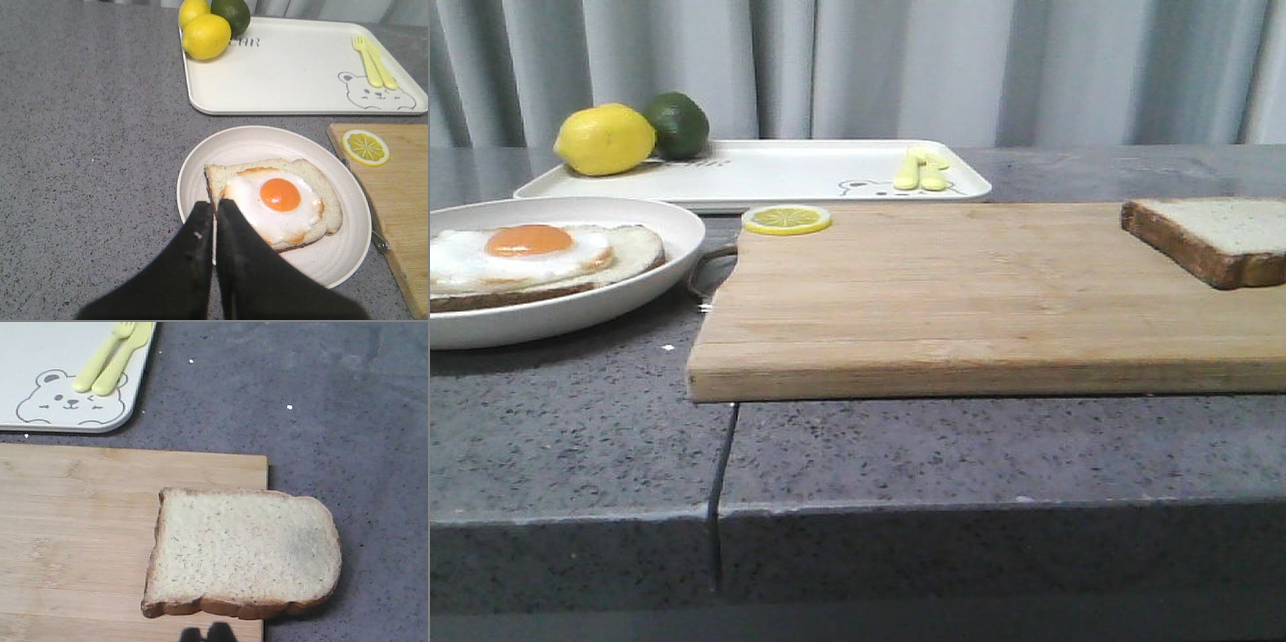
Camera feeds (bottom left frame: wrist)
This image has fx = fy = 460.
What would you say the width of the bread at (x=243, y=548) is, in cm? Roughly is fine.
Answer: 14
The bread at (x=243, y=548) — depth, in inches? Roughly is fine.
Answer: 13
